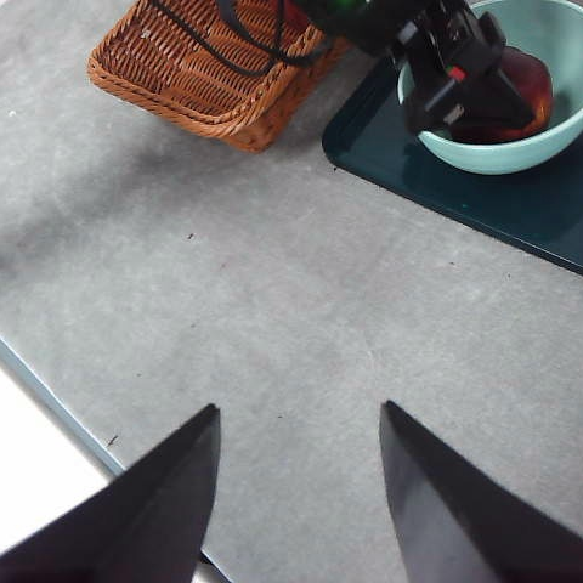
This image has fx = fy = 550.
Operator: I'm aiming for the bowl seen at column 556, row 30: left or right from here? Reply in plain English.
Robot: Relative to the end effector, the bowl seen at column 556, row 30 falls on the right.
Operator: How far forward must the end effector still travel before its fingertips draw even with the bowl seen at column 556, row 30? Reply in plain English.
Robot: Looking down the gripper's axis, the fingertips are behind the bowl seen at column 556, row 30 by 27.0 cm.
